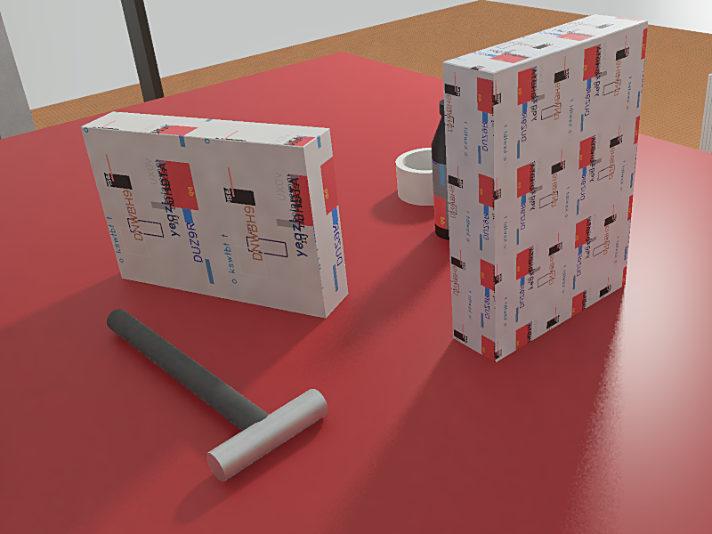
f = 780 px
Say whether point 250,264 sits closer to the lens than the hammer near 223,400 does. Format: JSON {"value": false}
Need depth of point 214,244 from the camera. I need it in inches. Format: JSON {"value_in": 34.0}
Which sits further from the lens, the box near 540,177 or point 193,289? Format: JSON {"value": "point 193,289"}
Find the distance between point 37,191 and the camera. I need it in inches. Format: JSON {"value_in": 49.2}
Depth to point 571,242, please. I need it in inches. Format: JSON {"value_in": 29.7}
